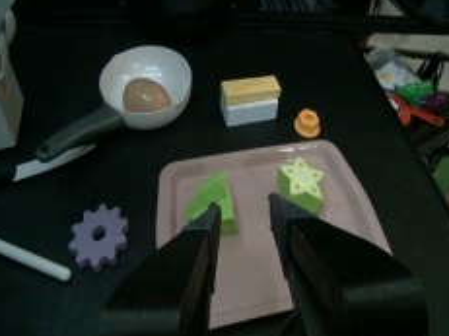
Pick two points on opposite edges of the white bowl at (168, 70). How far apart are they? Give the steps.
Physical size ≈ 11.9 cm
Opposite edges: (100, 88), (191, 88)
Apparent size = 191 − 100 = 91 px
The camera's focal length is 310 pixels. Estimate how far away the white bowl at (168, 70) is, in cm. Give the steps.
Distance from the camera = focal length × physical size / apparent size = 310 × 11.9 / 91 = 40.5 cm
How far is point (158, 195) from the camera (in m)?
0.329
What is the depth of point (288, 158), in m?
0.377
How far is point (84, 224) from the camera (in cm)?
30.3
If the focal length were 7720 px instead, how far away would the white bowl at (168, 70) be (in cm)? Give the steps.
Distance from the camera = focal length × physical size / apparent size = 7720 × 11.9 / 91 = 1009.5 cm
